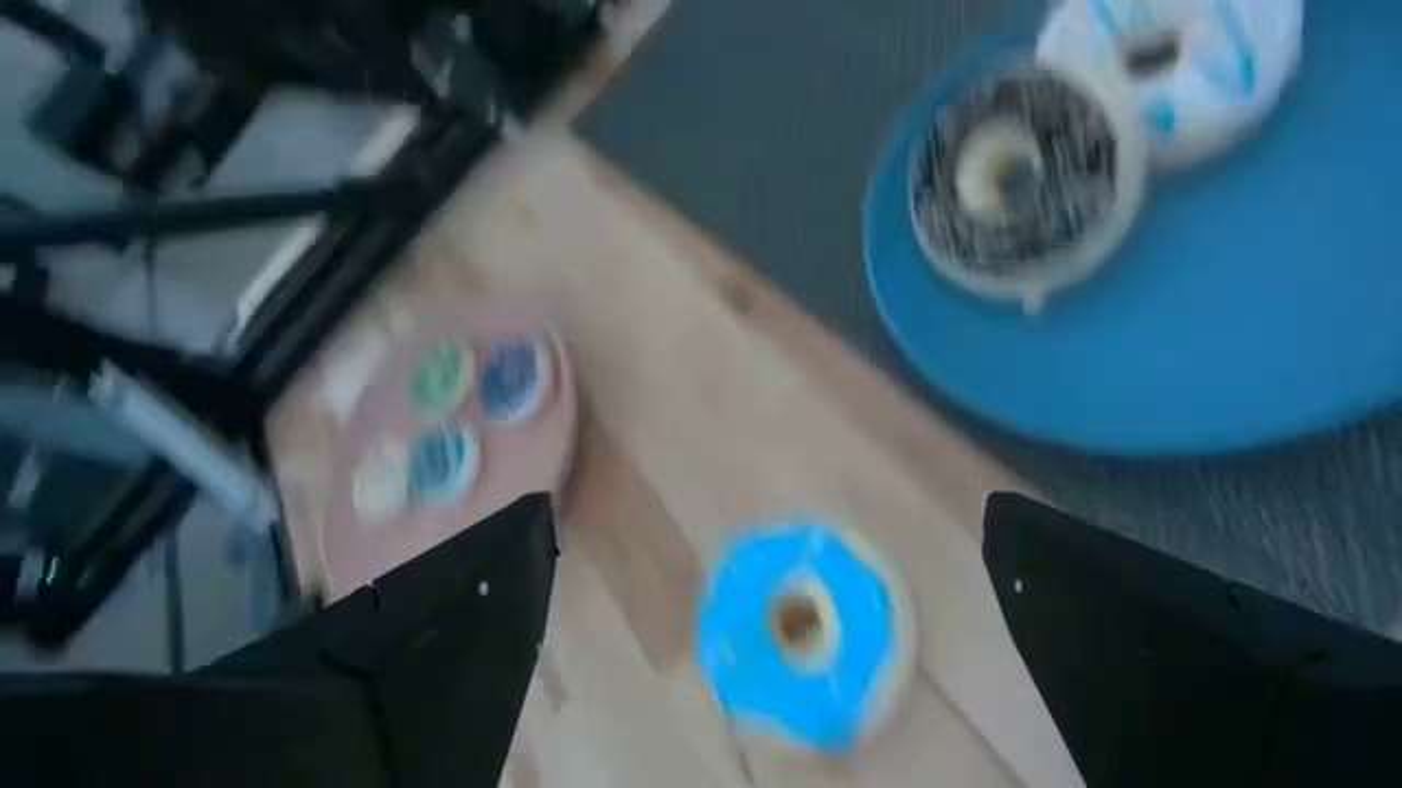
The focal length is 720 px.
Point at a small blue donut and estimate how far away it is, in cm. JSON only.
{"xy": [805, 679], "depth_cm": 24.1}
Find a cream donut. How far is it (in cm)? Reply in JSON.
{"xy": [1205, 53], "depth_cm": 24.0}
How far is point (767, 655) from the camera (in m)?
0.25
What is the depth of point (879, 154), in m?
0.35
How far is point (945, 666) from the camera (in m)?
0.25
